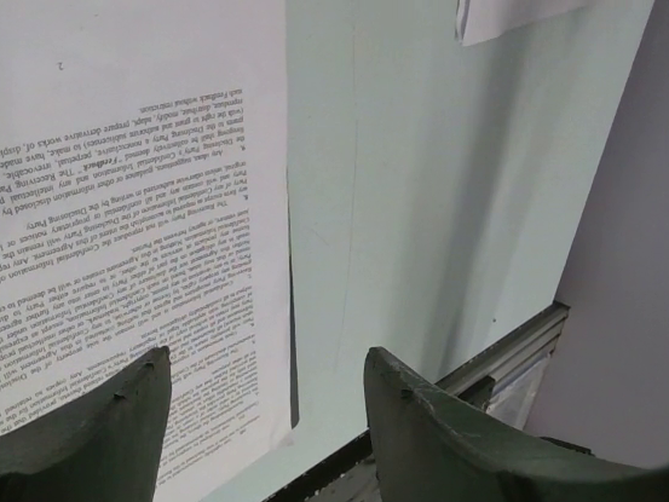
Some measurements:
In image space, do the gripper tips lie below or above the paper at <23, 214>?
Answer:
In the photo, the gripper tips are below the paper at <23, 214>.
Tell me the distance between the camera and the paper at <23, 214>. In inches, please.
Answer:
The paper at <23, 214> sits 7.9in from the camera.
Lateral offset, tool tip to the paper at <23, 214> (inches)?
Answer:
The horizontal offset in the image from the tool tip to the paper at <23, 214> is 3.7in to the left.
